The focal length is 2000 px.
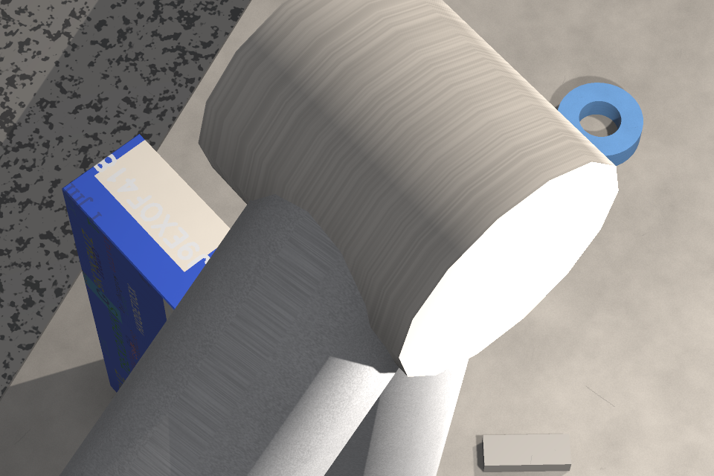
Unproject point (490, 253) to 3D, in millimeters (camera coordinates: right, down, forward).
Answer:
(46, 6, 692)

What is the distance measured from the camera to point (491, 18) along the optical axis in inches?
62.21

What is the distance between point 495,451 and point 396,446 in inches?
21.63

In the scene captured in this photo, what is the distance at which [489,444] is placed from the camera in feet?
4.57

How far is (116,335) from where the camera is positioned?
4.285ft

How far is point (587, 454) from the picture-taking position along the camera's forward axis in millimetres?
1403

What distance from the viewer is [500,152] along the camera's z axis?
0.69 metres

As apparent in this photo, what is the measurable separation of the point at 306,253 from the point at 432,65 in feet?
0.26

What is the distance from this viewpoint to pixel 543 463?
54.57 inches

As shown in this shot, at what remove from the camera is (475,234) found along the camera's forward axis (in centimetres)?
67.3

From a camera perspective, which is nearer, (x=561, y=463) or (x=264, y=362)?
(x=264, y=362)

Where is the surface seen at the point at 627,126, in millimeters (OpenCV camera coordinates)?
(204, -84, 1510)

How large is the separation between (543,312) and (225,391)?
773 millimetres

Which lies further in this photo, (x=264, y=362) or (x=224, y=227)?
(x=224, y=227)

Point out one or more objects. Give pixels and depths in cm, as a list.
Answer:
- block (526, 453): 139.0 cm

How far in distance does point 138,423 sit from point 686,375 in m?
0.78

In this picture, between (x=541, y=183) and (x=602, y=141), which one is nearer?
(x=541, y=183)

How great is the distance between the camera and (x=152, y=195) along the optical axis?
1177mm
